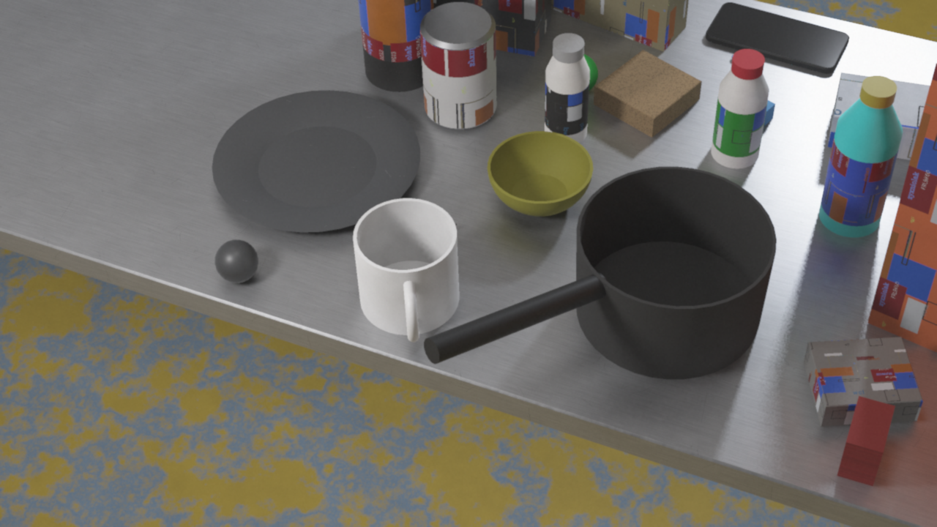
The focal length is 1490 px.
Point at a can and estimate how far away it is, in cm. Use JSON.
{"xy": [459, 65], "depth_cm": 144.6}
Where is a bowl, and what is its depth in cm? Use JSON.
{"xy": [539, 172], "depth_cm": 145.8}
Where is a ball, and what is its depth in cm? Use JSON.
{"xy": [236, 260], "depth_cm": 134.6}
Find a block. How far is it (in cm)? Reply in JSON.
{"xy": [866, 440], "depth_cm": 117.9}
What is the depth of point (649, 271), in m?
1.366
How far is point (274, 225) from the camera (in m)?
1.403
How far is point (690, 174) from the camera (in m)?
1.329
